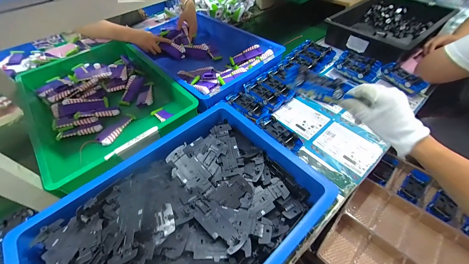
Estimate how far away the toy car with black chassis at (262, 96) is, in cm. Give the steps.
Endpoints: (248, 83), (280, 106)
Real size ≈ 12.4 cm
Apparent size = √((280 - 248)² + (106 - 83)²) = 39 px
Focal length ≈ 200 px
Depth = focal length · real size / apparent size = 200 · 12.4 / 39 = 63.6 cm
